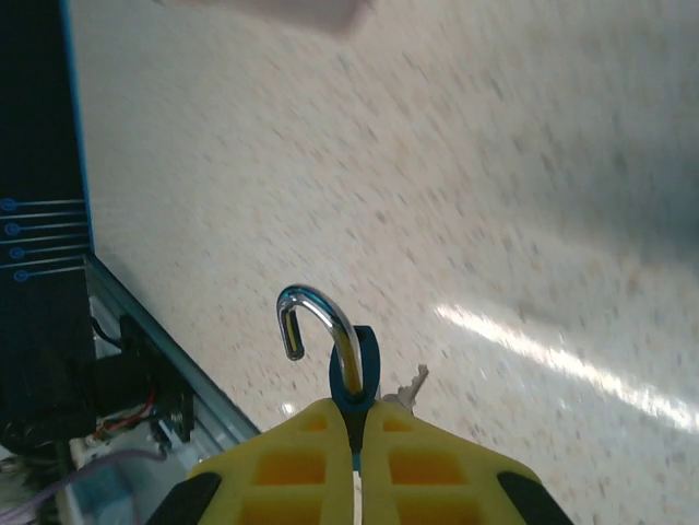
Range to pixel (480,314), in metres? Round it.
~0.17 m
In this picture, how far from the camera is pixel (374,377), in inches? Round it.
~4 in
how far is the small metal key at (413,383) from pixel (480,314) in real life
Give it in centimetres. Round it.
~5 cm
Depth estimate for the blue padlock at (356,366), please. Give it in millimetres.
~89 mm
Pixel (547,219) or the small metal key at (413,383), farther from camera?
The small metal key at (413,383)
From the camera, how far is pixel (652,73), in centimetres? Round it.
~12 cm
